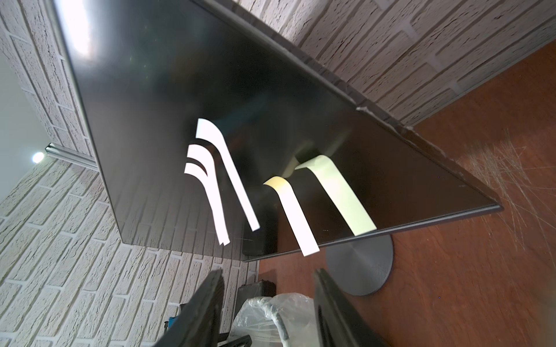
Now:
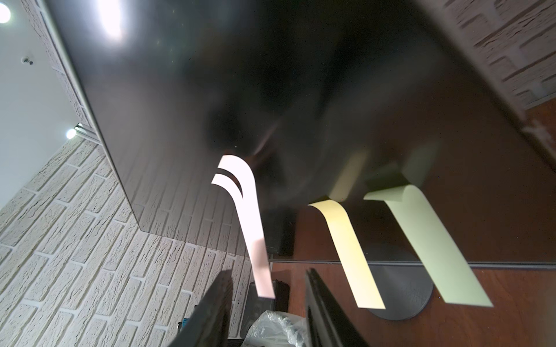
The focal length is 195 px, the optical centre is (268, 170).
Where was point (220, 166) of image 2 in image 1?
[188, 155]
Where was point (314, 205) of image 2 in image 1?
[268, 183]
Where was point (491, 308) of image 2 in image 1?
[435, 268]
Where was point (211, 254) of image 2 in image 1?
[197, 263]
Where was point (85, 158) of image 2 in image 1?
[58, 178]
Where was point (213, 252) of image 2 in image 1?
[199, 261]
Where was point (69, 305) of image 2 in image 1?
[46, 333]
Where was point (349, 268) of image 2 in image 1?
[296, 228]
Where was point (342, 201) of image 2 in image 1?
[287, 177]
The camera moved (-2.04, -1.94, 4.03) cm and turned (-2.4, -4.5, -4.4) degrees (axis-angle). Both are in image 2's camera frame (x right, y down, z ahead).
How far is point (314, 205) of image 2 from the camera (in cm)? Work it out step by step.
In image 1: (268, 183)
Lens distortion: small
With the camera's turn undone = (268, 183) rotated by (2.4, 4.5, 4.4) degrees = (283, 175)
Disparity in x = 283 - 314 = -31 px
Pixels from centre = 283 - 268 = 15 px
Depth = (focal length * move right - pixels from centre * move ahead) / disparity = (195 * (-2.04) - 15 * 4.03) / (-31) = (-397.8 - 60.45) / (-31) = -458.25 / (-31) = 14.8 cm
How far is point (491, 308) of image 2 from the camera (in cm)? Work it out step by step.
In image 1: (435, 268)
Lens distortion: small, but non-square pixels can throw off triangulation
Depth ≈ 29.3 cm
